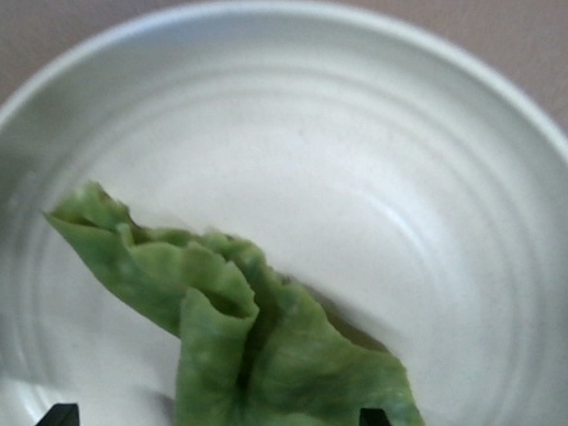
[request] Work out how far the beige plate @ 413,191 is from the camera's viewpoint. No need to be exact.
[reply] It's roughly 14 centimeters from the lens.
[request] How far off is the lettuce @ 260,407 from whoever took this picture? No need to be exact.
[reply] Maybe 15 centimeters.
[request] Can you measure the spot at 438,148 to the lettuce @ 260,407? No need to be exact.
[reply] Looks like 9 centimeters.
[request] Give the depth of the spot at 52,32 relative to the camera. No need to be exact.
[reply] Somewhere near 14 centimeters.
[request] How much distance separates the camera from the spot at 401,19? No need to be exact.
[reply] 13 centimeters, roughly.
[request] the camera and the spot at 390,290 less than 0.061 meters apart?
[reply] No.
